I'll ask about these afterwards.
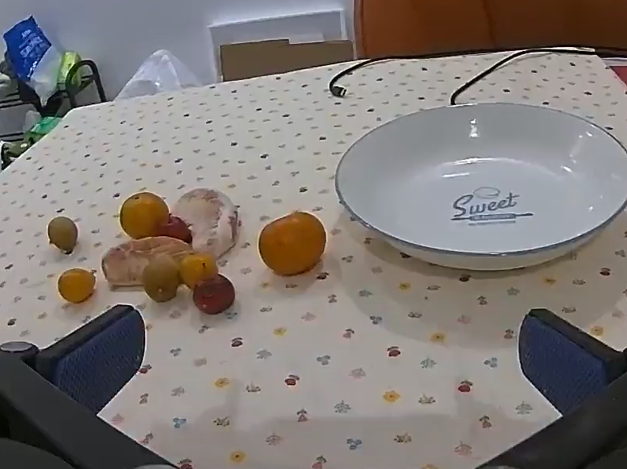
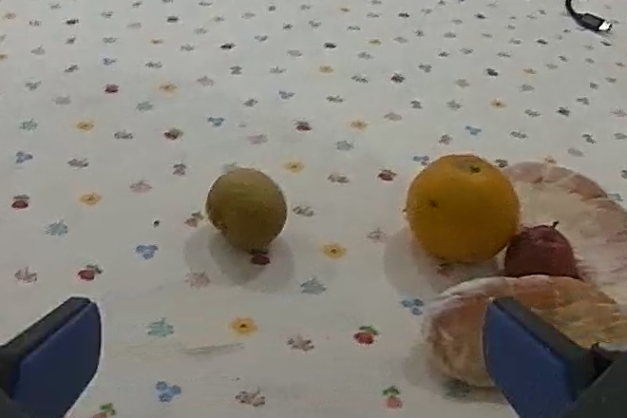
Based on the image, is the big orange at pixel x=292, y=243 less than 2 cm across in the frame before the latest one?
No.
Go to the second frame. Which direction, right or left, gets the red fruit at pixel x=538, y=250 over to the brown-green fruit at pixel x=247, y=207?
Left.
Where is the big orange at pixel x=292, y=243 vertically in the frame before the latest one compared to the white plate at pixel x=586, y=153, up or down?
Down.
